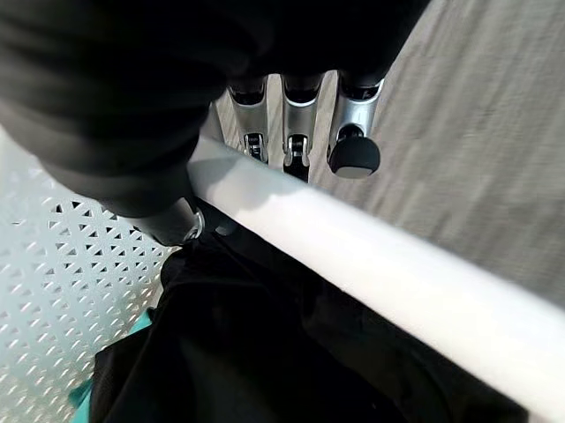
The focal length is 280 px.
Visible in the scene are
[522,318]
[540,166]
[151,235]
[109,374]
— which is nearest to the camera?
[522,318]

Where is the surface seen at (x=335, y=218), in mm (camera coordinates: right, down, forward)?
(19, -2, 79)

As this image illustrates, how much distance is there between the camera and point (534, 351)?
0.199 feet

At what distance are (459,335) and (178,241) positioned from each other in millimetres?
87

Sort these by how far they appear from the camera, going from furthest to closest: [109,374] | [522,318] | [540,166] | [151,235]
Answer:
1. [540,166]
2. [109,374]
3. [151,235]
4. [522,318]

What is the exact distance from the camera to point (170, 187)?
7.3 cm

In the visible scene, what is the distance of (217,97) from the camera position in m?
0.062

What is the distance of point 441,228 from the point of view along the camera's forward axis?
679mm

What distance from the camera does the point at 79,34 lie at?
0.119ft

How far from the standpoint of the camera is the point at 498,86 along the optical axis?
60.2 centimetres

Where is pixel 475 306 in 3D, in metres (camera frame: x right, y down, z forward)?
(0.048, 0.019, 0.066)

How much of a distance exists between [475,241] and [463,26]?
50.4cm

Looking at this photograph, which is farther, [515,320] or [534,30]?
[534,30]

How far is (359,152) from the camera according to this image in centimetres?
10.3

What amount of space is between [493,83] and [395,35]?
759 millimetres

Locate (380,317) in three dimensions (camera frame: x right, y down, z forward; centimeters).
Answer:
(5.0, 4.1, 12.4)

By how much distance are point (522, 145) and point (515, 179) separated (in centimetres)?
6.9

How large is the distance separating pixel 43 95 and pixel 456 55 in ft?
2.862

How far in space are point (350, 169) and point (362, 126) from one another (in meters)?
0.019

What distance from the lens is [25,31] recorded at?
34 mm

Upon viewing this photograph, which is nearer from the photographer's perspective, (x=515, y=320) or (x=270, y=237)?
(x=515, y=320)

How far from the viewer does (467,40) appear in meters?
0.646

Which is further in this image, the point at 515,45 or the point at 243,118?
the point at 515,45
